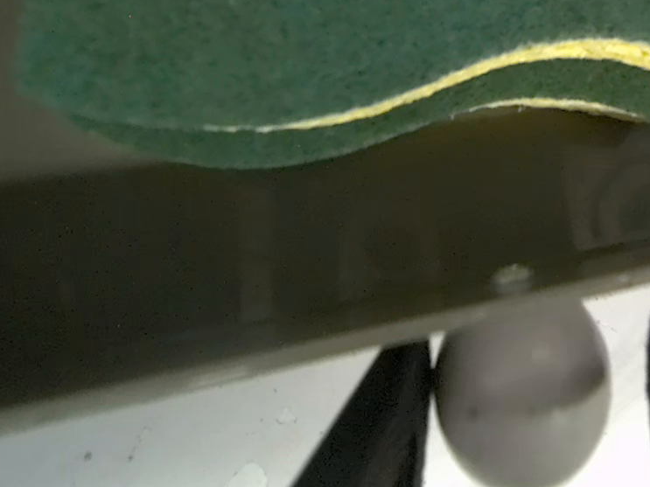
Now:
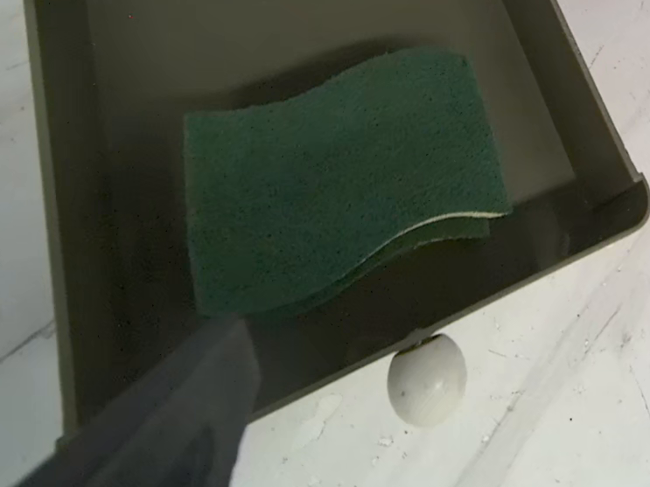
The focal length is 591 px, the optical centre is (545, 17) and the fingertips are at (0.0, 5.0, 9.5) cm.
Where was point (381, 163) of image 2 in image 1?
out of view
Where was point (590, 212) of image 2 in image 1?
out of view
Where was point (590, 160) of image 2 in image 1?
out of view
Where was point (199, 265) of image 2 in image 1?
out of view
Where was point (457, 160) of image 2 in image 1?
out of view
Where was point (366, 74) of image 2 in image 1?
out of view
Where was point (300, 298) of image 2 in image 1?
[271, 129]
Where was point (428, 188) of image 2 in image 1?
out of view
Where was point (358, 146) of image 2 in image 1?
out of view
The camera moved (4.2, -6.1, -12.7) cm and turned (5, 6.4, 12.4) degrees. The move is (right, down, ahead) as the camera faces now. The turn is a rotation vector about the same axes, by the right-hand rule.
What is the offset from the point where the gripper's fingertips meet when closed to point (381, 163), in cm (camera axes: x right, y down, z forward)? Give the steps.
Match in image 1: out of view, so can't triangulate
Depth ≈ 22.4 cm
Right of the camera ≈ -6.2 cm
Down from the camera ≈ 5.2 cm
Offset = (right, down, depth) - fingertips = (-6.2, 5.2, 22.4) - (0.0, 5.0, 9.5) = (-6.2, 0.2, 12.9) cm
Between the fingers? no
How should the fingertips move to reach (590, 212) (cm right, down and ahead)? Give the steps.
Match in image 1: out of view, so can't triangulate
Depth ≈ 27.7 cm
Right of the camera ≈ 2.1 cm
Down from the camera ≈ 8.6 cm
Offset = (right, down, depth) - fingertips = (2.1, 8.6, 27.7) - (0.0, 5.0, 9.5) = (2.1, 3.6, 18.2) cm
Between the fingers? no
